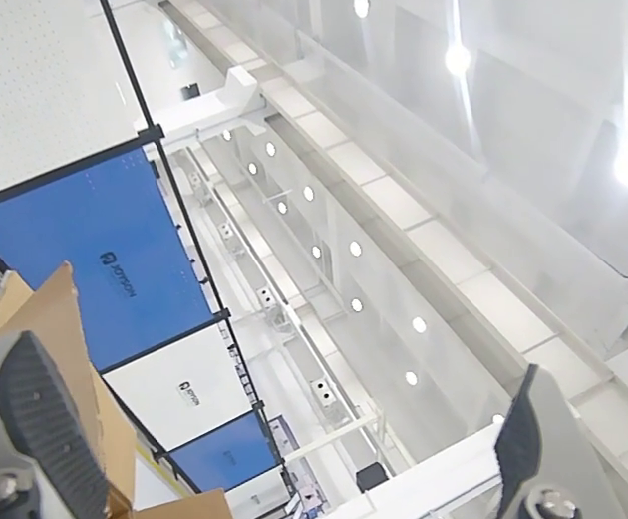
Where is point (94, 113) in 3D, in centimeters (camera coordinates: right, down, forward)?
(-105.7, -70.3, 234.6)

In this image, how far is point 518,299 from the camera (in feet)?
18.60

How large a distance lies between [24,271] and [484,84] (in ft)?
15.67

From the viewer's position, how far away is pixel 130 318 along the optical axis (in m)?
3.21

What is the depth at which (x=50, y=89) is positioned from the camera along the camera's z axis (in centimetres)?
219.3

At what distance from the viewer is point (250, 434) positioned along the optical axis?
4671 millimetres

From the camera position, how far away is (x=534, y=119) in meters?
5.01

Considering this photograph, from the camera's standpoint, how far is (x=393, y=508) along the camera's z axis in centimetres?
538.9

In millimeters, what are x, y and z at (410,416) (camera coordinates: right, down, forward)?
(1451, 2328, 6915)

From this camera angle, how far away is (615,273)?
4698 millimetres

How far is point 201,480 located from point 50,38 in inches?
169.71

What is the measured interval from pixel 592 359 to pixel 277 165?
227.36 inches

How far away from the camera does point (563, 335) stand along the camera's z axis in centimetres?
532.3

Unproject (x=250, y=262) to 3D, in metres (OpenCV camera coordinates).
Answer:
(-1.059, 0.061, 8.122)

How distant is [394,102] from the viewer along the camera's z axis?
259.84 inches

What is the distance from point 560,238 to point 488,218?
37.25 inches
